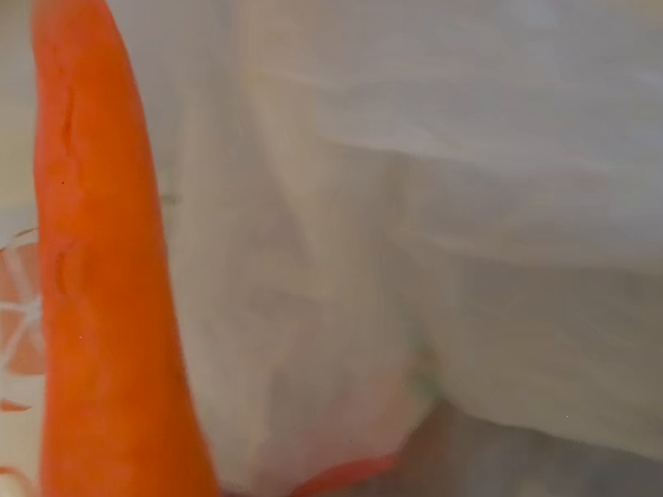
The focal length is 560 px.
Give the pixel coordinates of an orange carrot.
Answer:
[111, 360]

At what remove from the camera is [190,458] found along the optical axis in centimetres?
7.5

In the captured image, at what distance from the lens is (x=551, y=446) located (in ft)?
0.406

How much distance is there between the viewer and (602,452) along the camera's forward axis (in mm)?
119

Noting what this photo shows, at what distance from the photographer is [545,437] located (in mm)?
125
